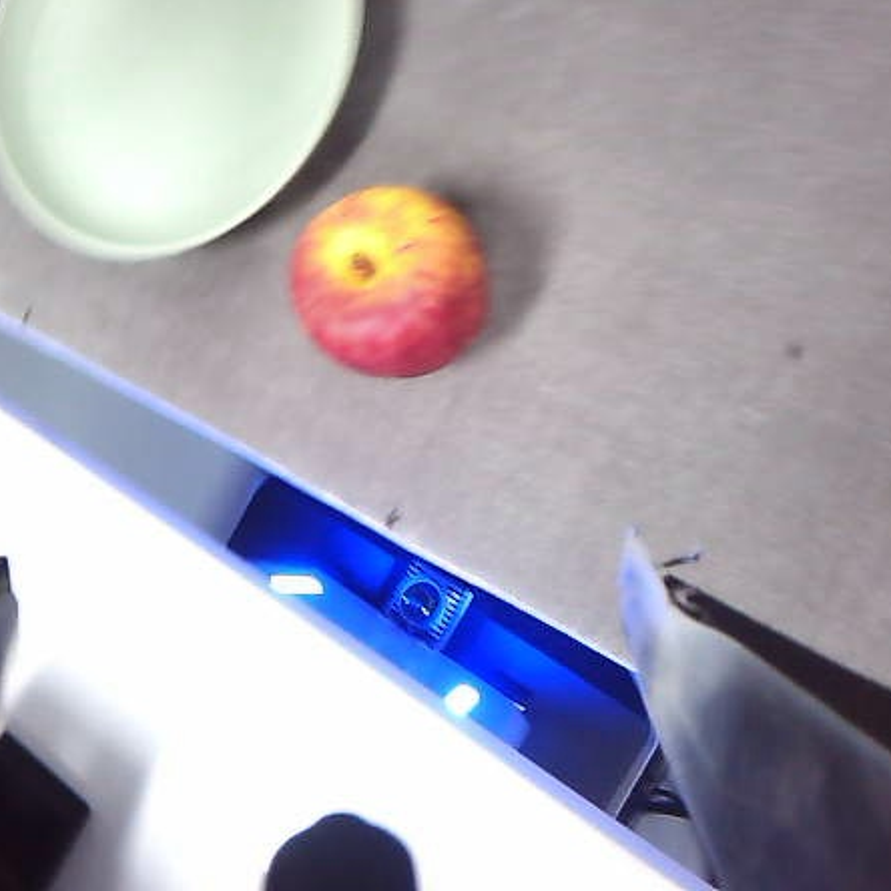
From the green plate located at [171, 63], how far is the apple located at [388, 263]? Around 0.197 metres, point to point.
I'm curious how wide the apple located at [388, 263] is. 0.072 metres wide.
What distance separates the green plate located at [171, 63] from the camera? 0.444 metres from the camera.
